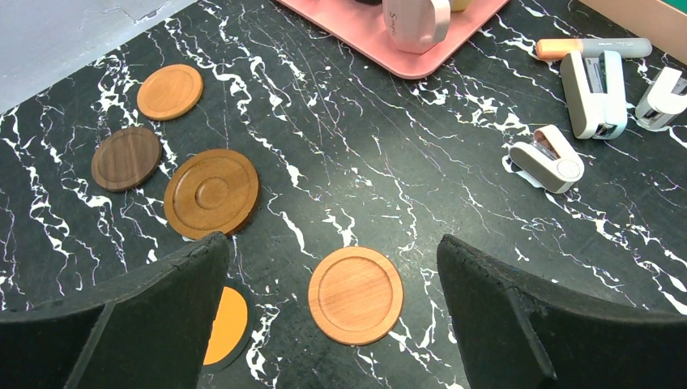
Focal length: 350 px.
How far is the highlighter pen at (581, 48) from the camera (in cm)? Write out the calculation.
Actual span ≈ 12.0 cm
Edge pixels: (536, 49), (651, 48)
Apparent span = √((651 − 536)² + (49 − 48)²) = 115 px
Depth = focal length × actual span / apparent span = 350 × 12.0 / 115 = 36.5 cm
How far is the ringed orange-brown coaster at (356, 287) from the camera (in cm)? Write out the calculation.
Actual span ≈ 8.8 cm
Edge pixels: (356, 247), (356, 344)
Apparent span = 344 − 247 = 97 px
Depth = focal length × actual span / apparent span = 350 × 8.8 / 97 = 31.8 cm
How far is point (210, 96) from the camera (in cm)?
45.6
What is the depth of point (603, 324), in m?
0.057
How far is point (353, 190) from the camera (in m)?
0.377
